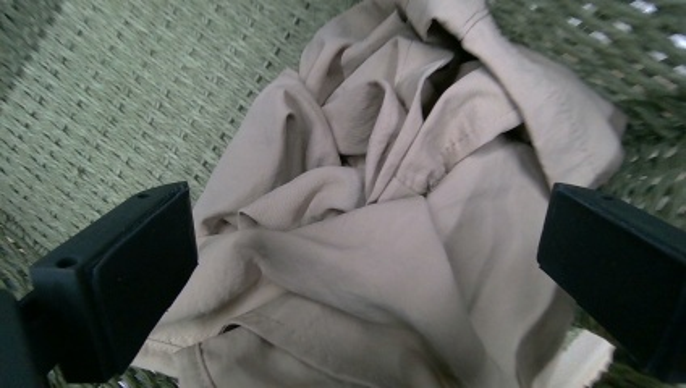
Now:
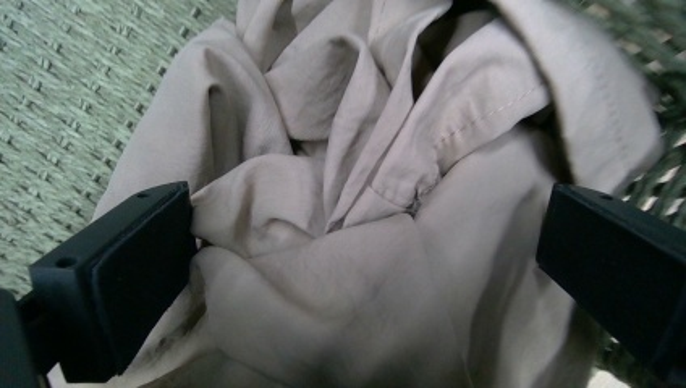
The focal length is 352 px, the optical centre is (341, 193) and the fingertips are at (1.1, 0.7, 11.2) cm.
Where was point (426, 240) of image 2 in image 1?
[434, 213]
